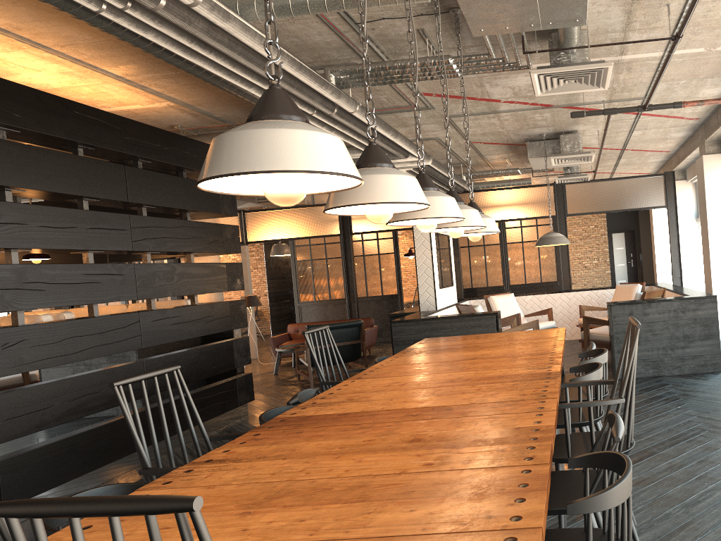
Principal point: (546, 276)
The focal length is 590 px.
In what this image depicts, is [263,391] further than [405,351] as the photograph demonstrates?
Yes

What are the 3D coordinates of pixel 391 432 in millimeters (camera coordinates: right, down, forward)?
(-528, 534, 2001)

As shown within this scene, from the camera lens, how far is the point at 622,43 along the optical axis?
3989mm

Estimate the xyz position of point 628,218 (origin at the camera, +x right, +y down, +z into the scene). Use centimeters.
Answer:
(248, -177, 1776)

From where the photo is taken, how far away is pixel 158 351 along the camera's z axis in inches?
192

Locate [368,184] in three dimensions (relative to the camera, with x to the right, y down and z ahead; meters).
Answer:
(-0.58, -0.30, 1.89)

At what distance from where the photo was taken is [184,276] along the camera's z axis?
204 inches

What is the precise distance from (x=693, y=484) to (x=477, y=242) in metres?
8.82

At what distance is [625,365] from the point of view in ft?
9.34

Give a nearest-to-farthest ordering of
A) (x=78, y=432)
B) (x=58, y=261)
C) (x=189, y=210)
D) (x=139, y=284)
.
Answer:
(x=78, y=432) → (x=139, y=284) → (x=189, y=210) → (x=58, y=261)

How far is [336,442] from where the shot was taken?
1939 millimetres

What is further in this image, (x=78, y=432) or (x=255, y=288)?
(x=255, y=288)

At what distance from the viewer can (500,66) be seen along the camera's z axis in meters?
4.63

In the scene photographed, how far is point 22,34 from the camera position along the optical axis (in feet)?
12.6

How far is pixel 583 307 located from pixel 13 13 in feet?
22.6

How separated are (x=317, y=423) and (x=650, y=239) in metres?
15.1

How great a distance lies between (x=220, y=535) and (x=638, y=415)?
12.8 ft

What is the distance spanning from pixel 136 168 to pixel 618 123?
5.42 m

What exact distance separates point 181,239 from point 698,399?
4.80 metres

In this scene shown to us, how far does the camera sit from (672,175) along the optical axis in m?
10.4

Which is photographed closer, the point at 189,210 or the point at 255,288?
the point at 189,210

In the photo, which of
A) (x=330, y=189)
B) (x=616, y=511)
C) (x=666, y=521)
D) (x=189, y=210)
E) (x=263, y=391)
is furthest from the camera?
(x=263, y=391)

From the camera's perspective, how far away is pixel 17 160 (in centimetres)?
370
